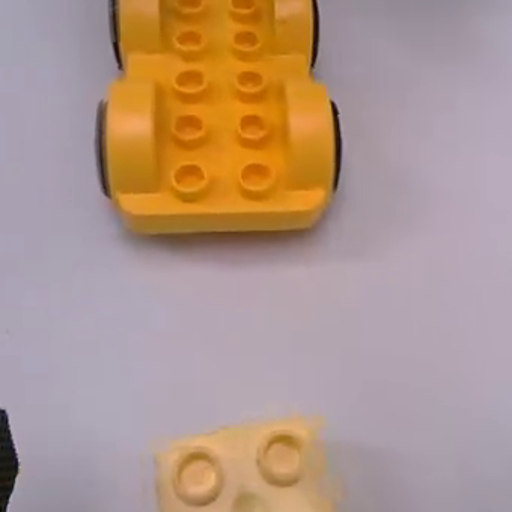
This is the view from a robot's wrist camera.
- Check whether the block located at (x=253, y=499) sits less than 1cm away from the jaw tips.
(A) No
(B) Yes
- A
